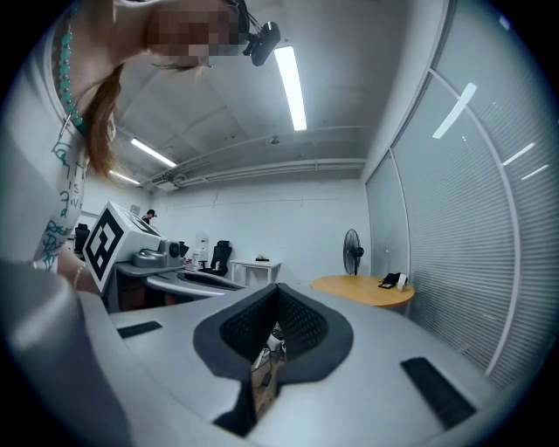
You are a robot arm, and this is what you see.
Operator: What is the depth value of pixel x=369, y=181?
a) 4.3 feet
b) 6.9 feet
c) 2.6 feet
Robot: b
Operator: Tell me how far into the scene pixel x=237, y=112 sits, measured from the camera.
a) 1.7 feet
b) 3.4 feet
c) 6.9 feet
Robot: c
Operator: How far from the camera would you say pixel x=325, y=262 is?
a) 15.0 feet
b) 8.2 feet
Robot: b
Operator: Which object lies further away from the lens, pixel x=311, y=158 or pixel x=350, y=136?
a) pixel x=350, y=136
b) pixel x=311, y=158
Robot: b
